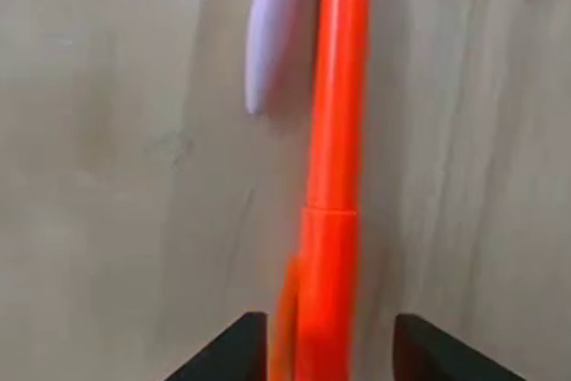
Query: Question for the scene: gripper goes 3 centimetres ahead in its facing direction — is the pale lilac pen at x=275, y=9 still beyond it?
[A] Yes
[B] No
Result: B
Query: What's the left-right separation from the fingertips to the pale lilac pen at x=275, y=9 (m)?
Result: 0.012 metres to the left
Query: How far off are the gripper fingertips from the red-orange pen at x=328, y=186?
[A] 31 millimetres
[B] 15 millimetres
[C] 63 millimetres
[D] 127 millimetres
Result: A
